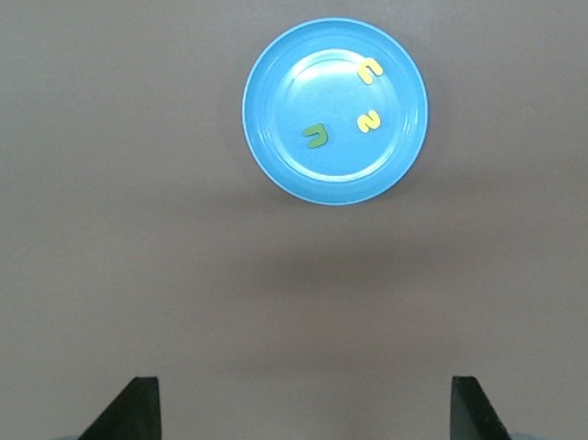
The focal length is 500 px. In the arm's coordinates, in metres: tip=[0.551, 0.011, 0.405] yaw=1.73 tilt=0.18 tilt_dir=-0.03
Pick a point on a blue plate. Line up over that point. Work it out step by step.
Blue plate: at (336, 100)
Where the gripper would land: (339, 163)
Error right in the picture ≈ -0.003 m
Error up in the picture ≈ 0.068 m
Picture right, in the arm's axes = (cos(yaw), sin(yaw)) = (cos(1.73), sin(1.73)) = (-0.159, 0.987)
Picture up, in the arm's axes = (-sin(yaw), cos(yaw)) = (-0.987, -0.159)
Move = error right × picture right + error up × picture up = -0.003 × (-0.159, 0.987) + 0.068 × (-0.987, -0.159) = (-0.067, -0.014) m
Goal = tip + move = (0.551, 0.011) + (-0.067, -0.014) = (0.484, -0.003) m
Length of the move = √((-0.067)² + (-0.014)²) = 0.068 m
Lined up before the move (within 0.02 m)? 0.068 ≥ 0.02, so no
